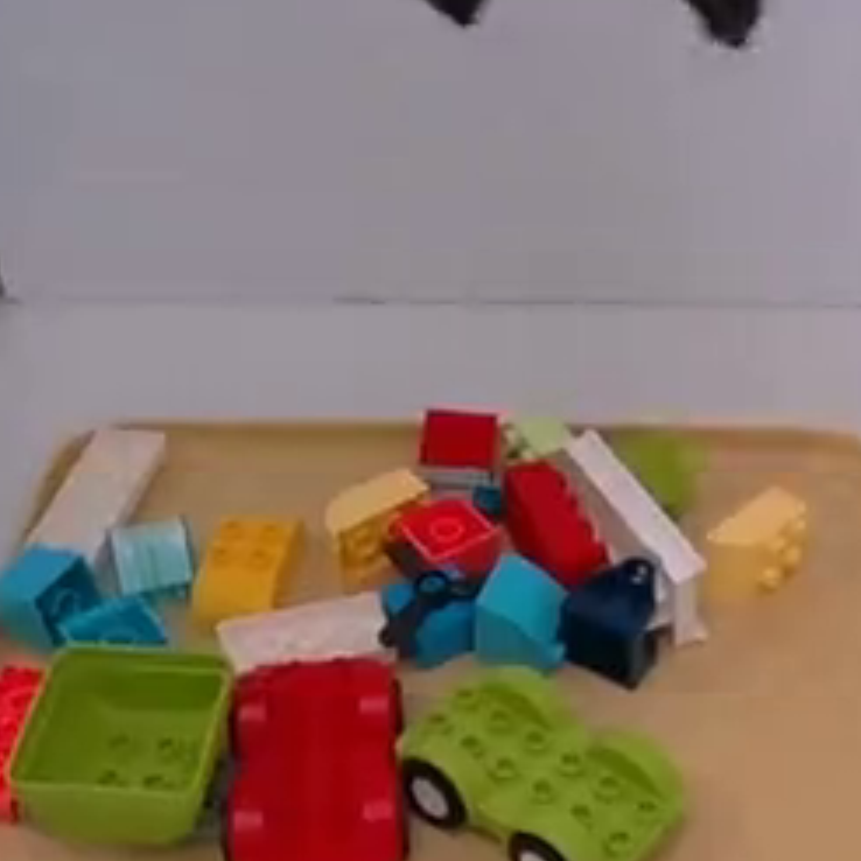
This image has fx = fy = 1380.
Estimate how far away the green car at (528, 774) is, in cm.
49.3
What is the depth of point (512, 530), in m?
0.57
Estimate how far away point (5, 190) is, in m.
0.71
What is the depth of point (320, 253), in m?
0.73
